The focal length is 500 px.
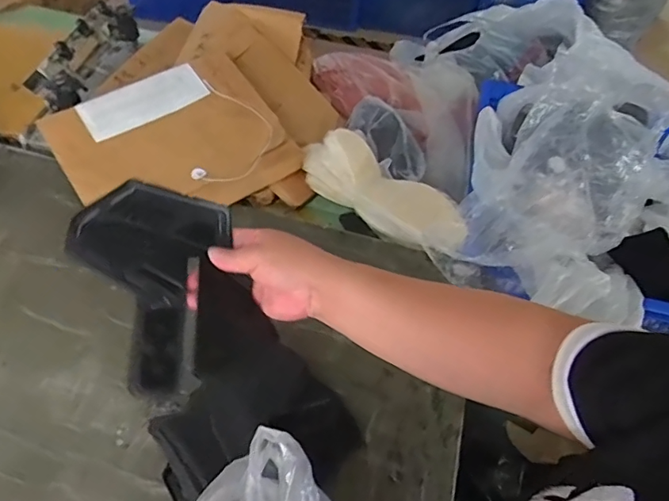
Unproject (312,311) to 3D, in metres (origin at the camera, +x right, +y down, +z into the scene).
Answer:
(-0.019, 0.053, 0.440)

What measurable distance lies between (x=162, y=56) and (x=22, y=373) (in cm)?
66.3

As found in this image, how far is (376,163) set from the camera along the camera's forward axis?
0.86m

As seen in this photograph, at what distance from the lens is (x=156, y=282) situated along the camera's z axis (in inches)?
17.02

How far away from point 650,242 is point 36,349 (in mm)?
863

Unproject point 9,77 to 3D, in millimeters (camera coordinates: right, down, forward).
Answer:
(-647, -344, 1002)

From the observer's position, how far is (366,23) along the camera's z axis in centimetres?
264.8

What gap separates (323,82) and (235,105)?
27.4 centimetres

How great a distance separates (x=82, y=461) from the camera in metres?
0.59

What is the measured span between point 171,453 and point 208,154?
0.48 m

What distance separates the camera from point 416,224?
29.80 inches

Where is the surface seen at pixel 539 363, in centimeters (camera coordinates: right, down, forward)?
(16.5, 9.1, 40.5)

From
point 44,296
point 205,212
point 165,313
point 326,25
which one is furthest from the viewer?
point 326,25

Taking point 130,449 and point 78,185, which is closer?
point 130,449

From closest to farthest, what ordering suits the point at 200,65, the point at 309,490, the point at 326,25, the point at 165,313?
the point at 309,490, the point at 165,313, the point at 200,65, the point at 326,25

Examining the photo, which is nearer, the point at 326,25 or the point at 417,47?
the point at 417,47

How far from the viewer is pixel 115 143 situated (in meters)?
0.84

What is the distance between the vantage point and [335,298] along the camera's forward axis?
423mm

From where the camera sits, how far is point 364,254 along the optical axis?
0.78 meters

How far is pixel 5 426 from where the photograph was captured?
61.4cm

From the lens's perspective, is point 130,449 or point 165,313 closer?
point 165,313

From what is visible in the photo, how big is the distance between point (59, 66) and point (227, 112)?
0.30 m

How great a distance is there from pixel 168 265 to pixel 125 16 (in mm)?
784
